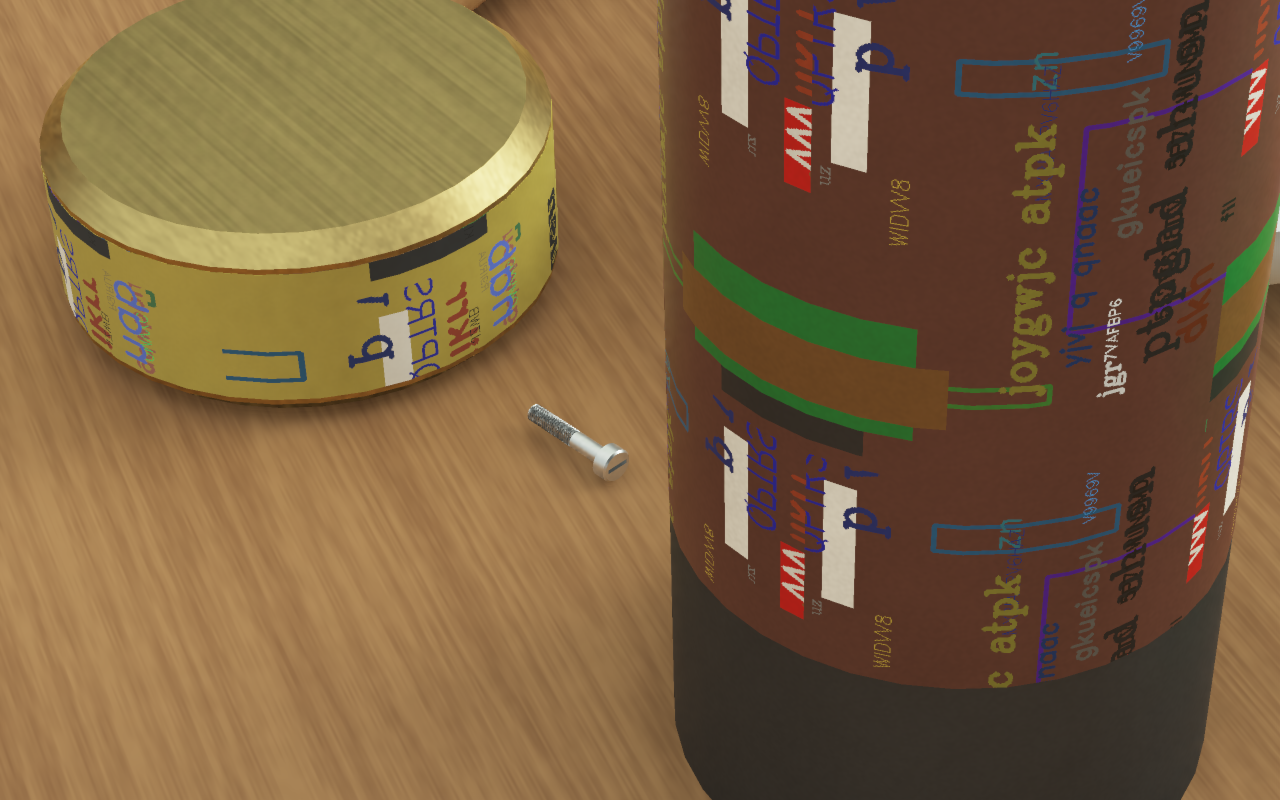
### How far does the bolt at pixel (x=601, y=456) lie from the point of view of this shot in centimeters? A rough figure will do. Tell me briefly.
Roughly 45cm from the viewpoint.

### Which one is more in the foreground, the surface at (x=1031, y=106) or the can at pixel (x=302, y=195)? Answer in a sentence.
Pretty sure it's the surface at (x=1031, y=106).

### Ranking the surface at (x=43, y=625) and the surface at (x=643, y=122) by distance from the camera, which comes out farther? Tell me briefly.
The surface at (x=643, y=122).

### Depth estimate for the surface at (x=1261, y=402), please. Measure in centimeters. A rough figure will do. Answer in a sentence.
I'd estimate 47cm.

